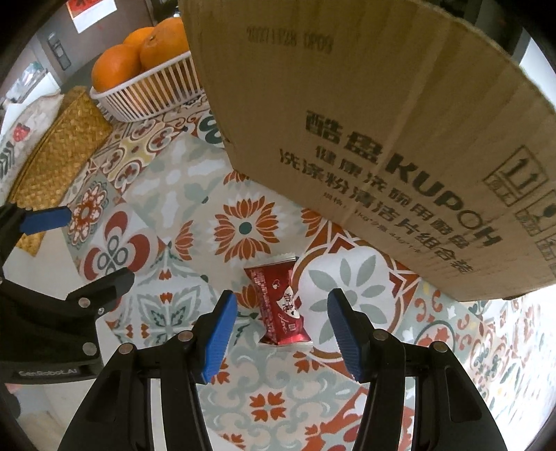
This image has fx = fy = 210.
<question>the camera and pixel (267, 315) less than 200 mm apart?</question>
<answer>Yes</answer>
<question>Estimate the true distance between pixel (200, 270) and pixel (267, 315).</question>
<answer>Approximately 62 mm</answer>
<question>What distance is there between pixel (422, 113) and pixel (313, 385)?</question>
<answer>Approximately 160 mm</answer>
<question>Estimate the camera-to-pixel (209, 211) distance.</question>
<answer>Approximately 167 mm</answer>
